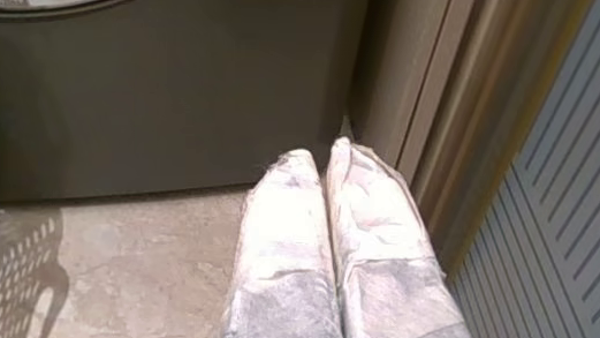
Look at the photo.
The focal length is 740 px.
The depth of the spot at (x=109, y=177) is 839 mm.
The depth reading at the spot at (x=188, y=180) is 869 mm.
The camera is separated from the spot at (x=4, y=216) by 853 mm.
